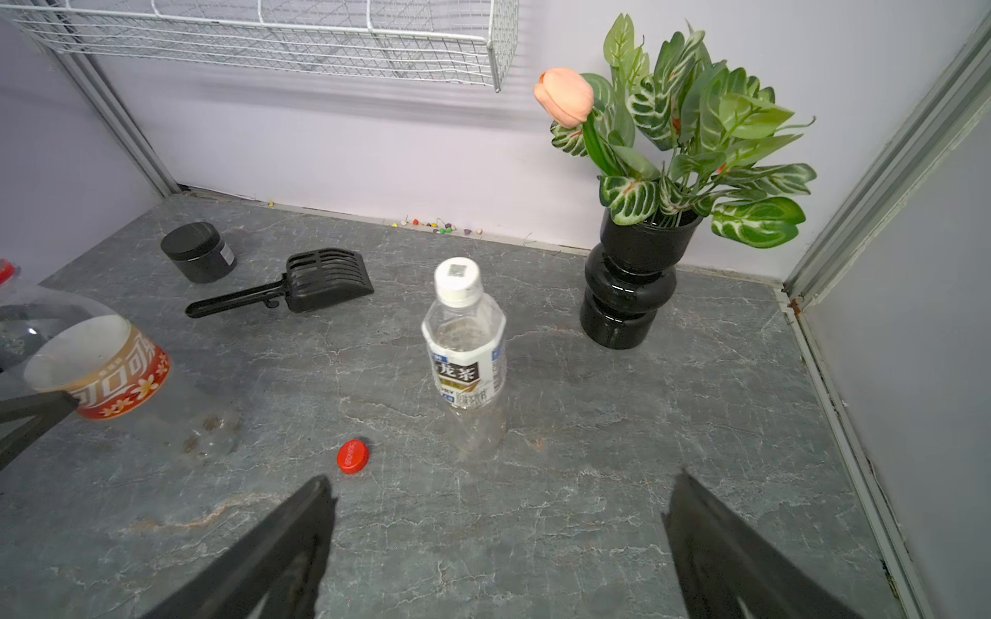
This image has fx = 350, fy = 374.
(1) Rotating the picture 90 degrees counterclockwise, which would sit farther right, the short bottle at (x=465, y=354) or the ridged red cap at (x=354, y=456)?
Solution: the ridged red cap
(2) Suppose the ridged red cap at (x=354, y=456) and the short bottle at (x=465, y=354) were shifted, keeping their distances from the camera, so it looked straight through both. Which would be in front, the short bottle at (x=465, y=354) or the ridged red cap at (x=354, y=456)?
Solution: the short bottle
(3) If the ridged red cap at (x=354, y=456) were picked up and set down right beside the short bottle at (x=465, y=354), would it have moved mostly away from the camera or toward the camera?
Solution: toward the camera
